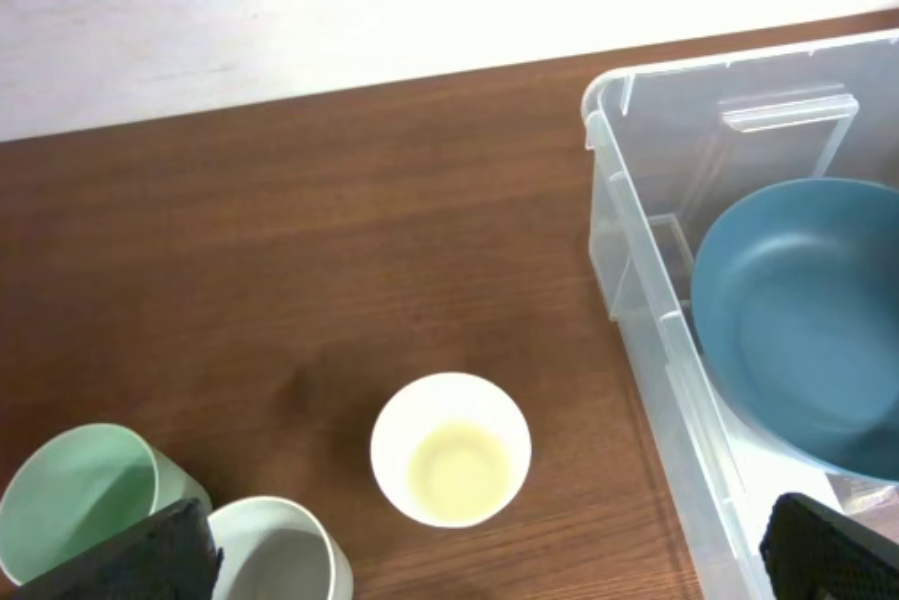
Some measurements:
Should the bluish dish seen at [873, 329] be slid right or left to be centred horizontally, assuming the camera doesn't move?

left

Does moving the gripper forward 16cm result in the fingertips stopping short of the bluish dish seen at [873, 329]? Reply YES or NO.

YES

